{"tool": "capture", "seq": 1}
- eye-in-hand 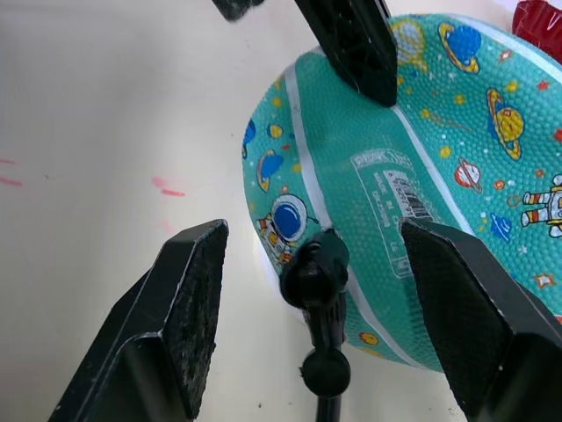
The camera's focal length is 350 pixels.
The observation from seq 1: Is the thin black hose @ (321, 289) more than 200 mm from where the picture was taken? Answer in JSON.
{"answer": false}
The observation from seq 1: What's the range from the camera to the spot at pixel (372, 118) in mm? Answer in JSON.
{"answer_mm": 162}
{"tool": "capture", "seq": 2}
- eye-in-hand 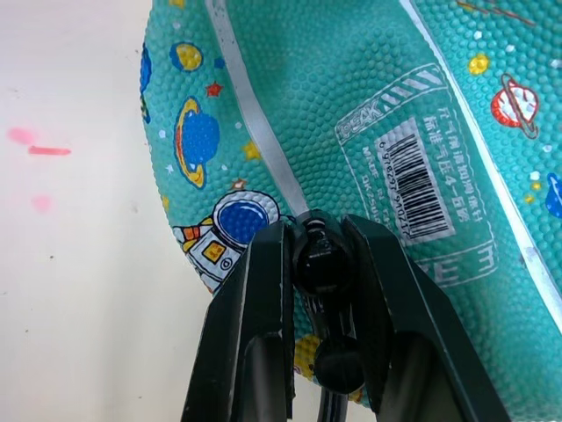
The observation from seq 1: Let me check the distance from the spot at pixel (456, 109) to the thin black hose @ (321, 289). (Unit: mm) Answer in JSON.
{"answer_mm": 115}
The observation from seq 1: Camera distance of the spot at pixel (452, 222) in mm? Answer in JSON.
{"answer_mm": 136}
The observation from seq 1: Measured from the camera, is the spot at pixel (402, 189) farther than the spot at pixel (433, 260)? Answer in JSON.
{"answer": true}
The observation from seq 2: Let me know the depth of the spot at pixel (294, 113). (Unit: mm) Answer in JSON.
{"answer_mm": 104}
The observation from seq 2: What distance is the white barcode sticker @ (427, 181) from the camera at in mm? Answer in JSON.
{"answer_mm": 87}
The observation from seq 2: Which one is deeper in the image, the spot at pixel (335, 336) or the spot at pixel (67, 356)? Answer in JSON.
{"answer": "spot at pixel (67, 356)"}
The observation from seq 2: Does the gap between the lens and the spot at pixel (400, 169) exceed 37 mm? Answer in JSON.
{"answer": true}
